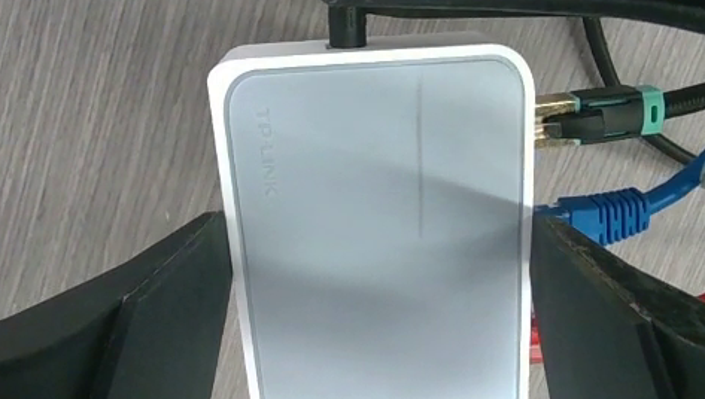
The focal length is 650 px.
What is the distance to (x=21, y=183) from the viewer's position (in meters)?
0.246

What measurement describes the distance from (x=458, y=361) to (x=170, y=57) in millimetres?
153

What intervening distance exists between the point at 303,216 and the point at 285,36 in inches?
4.61

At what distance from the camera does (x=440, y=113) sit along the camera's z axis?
0.451ft

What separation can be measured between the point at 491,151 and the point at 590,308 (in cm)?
4.8

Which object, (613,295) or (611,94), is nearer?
(613,295)

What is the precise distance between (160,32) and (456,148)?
0.141 metres

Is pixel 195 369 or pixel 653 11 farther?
pixel 195 369

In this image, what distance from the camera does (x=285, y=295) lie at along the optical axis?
5.84 inches

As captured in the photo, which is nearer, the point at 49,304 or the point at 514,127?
the point at 49,304

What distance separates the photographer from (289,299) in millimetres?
149

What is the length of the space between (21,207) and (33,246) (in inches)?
0.62

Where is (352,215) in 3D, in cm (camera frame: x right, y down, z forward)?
(0.0, 0.3, 14.3)

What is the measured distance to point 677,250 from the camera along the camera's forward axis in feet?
0.940

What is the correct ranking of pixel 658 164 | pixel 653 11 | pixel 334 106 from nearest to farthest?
pixel 653 11 < pixel 334 106 < pixel 658 164

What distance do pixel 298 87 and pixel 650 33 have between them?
185 mm

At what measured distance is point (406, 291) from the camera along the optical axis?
15.0 centimetres

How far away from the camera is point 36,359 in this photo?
71 mm

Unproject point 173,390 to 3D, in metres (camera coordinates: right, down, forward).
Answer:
(-0.030, 0.032, 0.113)

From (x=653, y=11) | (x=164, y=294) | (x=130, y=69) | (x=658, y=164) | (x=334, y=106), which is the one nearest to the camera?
(x=653, y=11)

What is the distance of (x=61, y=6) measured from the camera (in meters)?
0.228

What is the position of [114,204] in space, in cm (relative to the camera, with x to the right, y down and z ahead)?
(-9.1, 0.2, 25.2)

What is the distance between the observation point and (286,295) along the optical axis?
0.487ft
